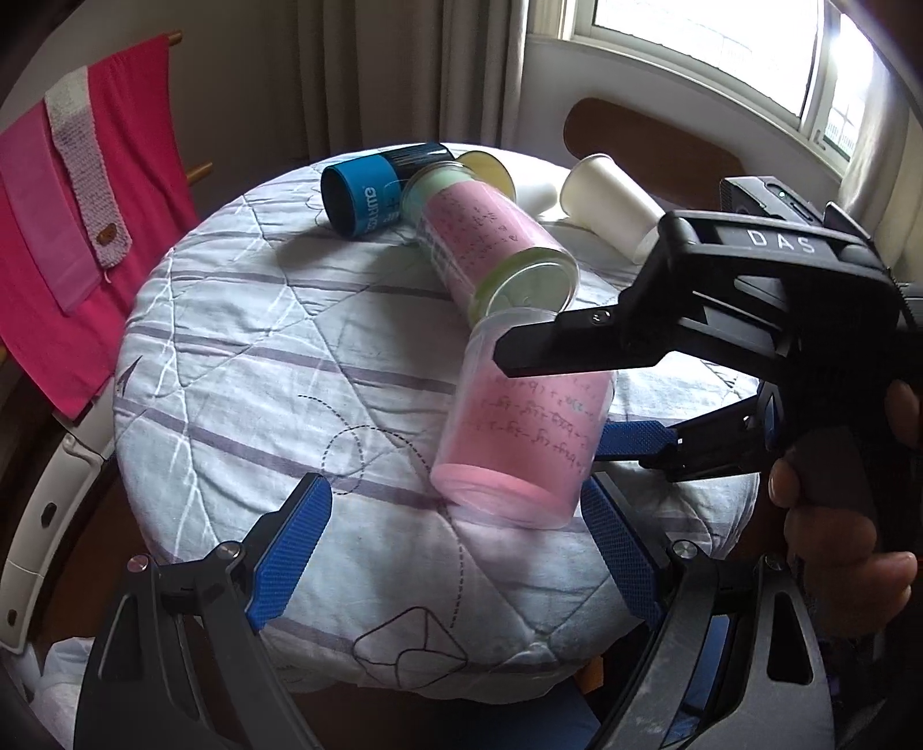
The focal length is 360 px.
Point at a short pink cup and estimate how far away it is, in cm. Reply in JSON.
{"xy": [517, 446], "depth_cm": 11.6}
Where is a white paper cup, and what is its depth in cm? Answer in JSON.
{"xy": [600, 196], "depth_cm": 24.9}
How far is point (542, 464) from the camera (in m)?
0.115
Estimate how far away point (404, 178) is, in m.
0.246
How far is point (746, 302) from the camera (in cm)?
6.5
